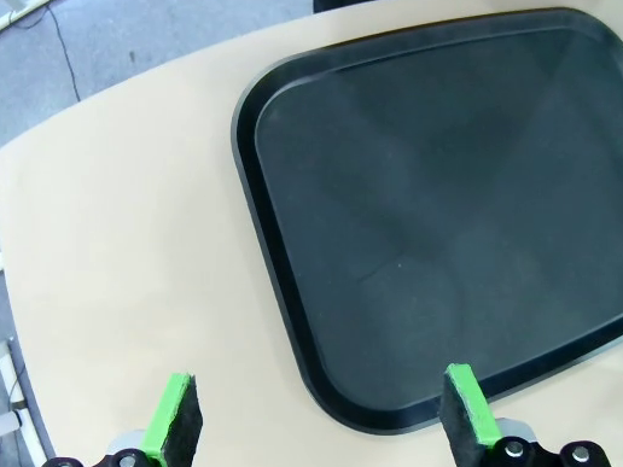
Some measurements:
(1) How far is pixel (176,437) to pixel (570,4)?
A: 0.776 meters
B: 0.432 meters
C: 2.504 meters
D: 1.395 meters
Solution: B
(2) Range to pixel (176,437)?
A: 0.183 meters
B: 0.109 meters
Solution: B
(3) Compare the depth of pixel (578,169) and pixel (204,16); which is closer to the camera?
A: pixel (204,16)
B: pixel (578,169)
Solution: B
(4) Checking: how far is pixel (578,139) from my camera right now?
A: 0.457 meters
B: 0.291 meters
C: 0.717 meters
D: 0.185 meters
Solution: B
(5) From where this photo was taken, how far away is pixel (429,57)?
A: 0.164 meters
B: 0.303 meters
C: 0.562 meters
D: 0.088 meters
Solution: B
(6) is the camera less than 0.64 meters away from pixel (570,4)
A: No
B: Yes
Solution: B
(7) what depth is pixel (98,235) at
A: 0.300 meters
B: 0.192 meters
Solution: A
